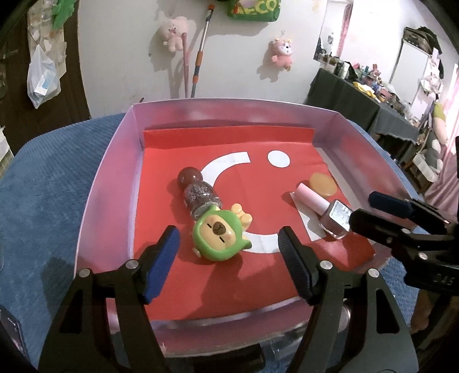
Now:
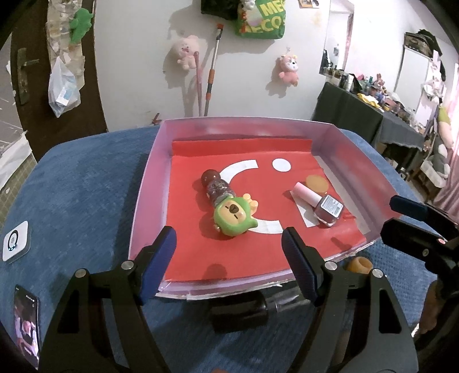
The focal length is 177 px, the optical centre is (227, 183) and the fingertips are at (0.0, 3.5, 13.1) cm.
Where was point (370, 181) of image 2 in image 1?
[379, 180]
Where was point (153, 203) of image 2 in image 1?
[116, 213]
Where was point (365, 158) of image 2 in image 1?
[375, 153]
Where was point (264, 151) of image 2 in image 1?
[259, 141]
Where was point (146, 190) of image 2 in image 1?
[106, 195]
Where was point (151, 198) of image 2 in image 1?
[114, 206]
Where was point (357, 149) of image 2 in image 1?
[367, 142]
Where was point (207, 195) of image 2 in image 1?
[185, 203]
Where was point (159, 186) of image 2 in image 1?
[126, 190]
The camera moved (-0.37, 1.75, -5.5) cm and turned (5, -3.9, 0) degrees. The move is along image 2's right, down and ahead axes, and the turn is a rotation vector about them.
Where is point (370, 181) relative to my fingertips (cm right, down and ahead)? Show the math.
In image 1: (379, 180)
Lens distortion: too large to triangulate
Depth by eye ~ 21.4 cm
Right of the camera ~ 22.8 cm
Down from the camera ~ -0.3 cm
Offset = (right, down, depth) - fingertips = (22.8, -0.3, 21.4) - (0.0, 3.5, 13.1) = (22.8, -3.8, 8.3) cm
Would the fingertips close on that exact spot? no
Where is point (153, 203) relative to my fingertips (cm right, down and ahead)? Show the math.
In image 1: (116, 213)
Lens distortion: too large to triangulate
Depth by eye ~ 17.2 cm
Right of the camera ~ -7.7 cm
Down from the camera ~ 2.1 cm
Offset = (right, down, depth) - fingertips = (-7.7, 2.1, 17.2) - (0.0, 3.5, 13.1) = (-7.7, -1.4, 4.1) cm
Would the fingertips close on that exact spot? no
